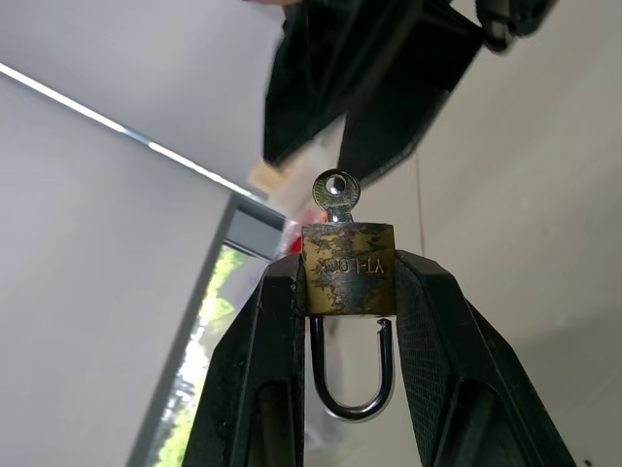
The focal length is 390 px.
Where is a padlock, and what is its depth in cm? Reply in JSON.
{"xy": [348, 257], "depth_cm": 9.5}
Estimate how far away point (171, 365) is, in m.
0.77
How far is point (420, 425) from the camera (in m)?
0.07
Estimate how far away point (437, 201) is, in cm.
34.6
